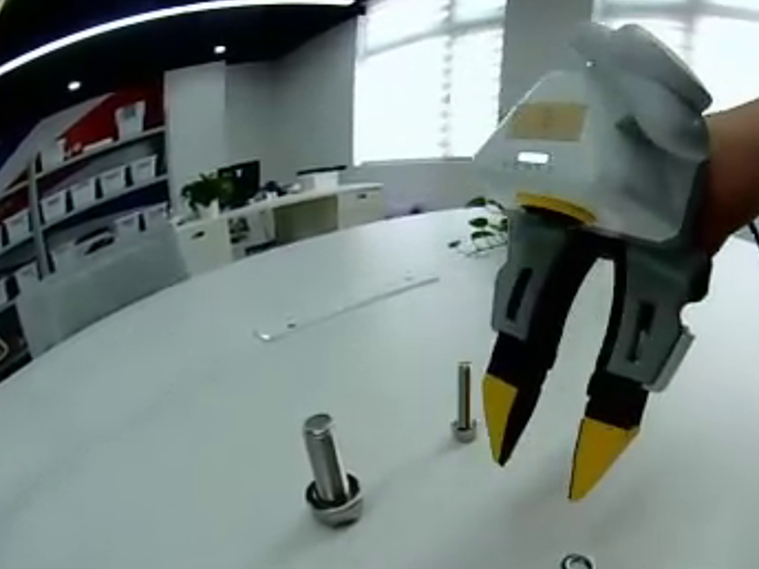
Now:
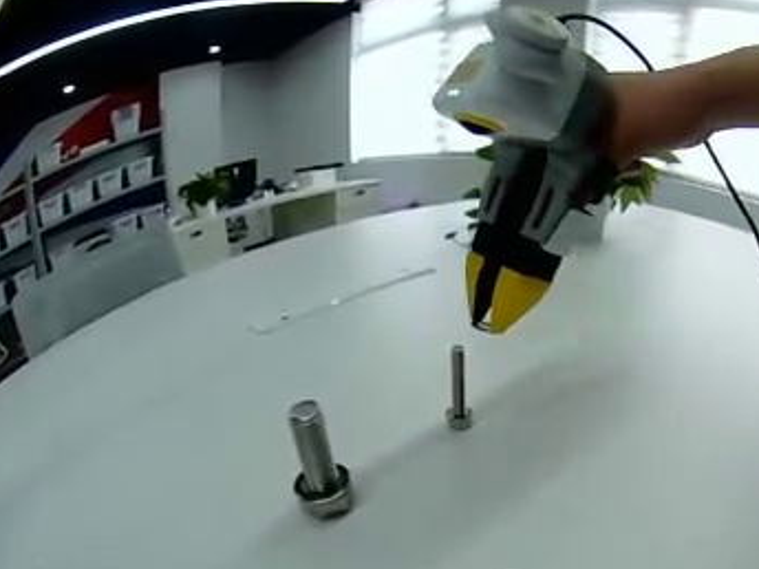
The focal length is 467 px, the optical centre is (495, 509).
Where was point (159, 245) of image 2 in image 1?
[162, 246]
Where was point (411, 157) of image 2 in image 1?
[413, 162]
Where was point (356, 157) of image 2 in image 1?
[358, 160]
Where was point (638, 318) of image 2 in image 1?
hidden
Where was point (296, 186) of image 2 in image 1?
[299, 188]
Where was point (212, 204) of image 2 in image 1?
[215, 204]
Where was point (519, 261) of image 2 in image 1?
moved
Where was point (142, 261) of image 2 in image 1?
[145, 261]
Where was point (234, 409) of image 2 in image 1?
[242, 416]
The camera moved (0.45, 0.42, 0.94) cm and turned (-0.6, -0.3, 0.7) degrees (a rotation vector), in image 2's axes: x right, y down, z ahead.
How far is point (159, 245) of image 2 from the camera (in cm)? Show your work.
Same point in image 1: (162, 246)
Lens distortion: too large to triangulate
Depth ≈ 71.6 cm
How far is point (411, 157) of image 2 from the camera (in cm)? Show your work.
Same point in image 1: (413, 162)
Lens distortion: too large to triangulate
Depth ≈ 275.7 cm
